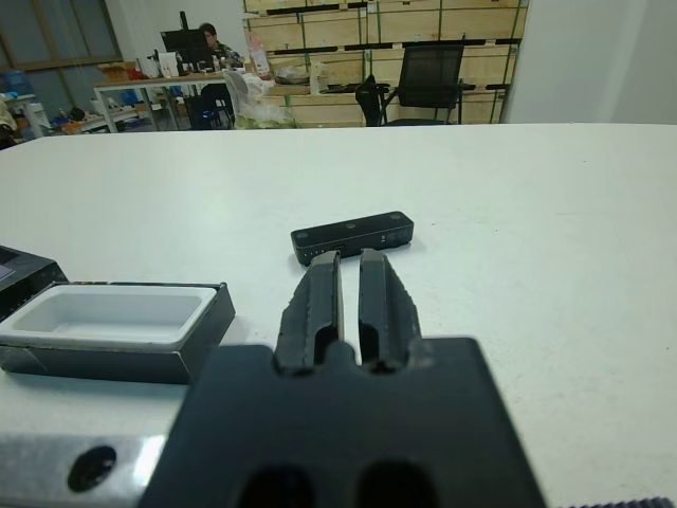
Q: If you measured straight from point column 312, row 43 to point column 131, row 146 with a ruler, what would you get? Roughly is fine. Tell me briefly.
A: The distance is about 2.5 m.
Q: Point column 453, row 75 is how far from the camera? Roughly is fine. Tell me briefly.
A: Approximately 2.1 m.
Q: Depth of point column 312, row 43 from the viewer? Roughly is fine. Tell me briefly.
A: The camera is 2.5 m from point column 312, row 43.
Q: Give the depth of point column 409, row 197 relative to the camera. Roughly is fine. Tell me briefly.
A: Depth: 0.3 m.
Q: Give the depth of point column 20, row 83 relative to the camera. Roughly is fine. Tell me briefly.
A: Looks like 2.8 m.
